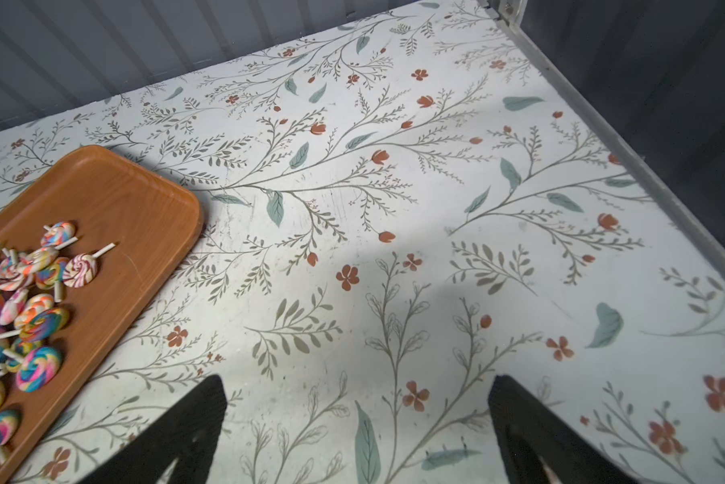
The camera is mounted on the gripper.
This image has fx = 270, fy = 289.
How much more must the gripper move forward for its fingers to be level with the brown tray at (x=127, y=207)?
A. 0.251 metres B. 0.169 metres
B.
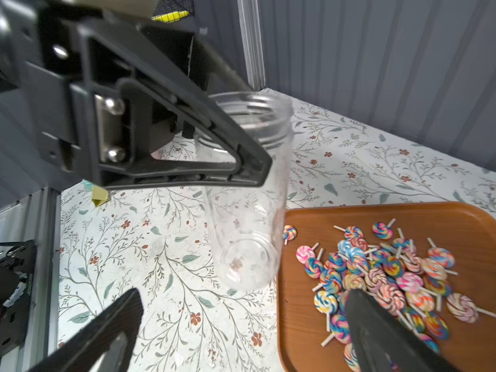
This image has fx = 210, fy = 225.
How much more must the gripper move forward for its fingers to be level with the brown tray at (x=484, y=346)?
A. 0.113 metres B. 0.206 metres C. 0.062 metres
C.
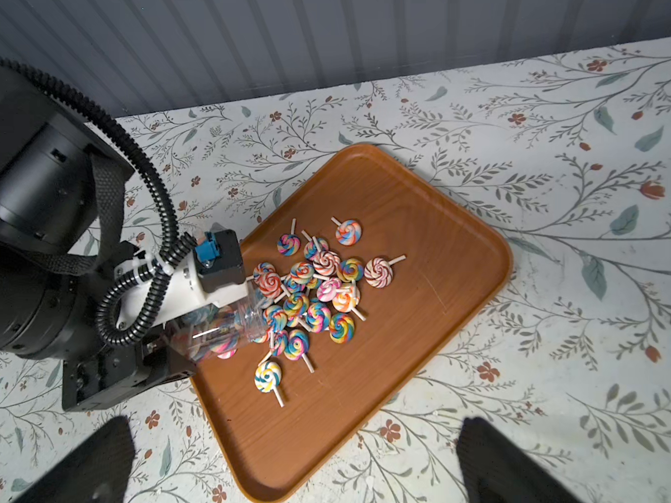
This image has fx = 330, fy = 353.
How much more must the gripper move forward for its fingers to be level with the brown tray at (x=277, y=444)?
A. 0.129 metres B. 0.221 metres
A.
